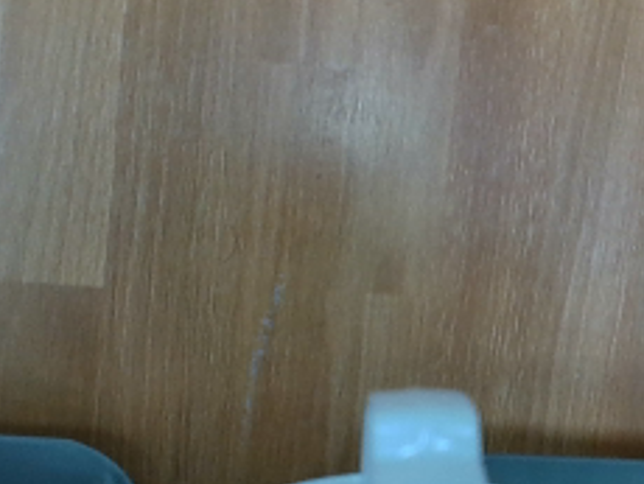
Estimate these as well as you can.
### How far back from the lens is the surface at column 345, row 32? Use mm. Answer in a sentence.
The distance from the camera to the surface at column 345, row 32 is 211 millimeters.

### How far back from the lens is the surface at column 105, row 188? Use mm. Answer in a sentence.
The distance from the camera to the surface at column 105, row 188 is 208 millimeters.

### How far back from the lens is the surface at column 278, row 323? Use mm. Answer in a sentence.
The distance from the camera to the surface at column 278, row 323 is 214 millimeters.

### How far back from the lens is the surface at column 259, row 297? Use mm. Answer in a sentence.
The distance from the camera to the surface at column 259, row 297 is 213 millimeters.

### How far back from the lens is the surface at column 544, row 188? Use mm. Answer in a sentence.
The distance from the camera to the surface at column 544, row 188 is 219 millimeters.

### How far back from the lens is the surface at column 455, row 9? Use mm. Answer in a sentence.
The distance from the camera to the surface at column 455, row 9 is 213 millimeters.

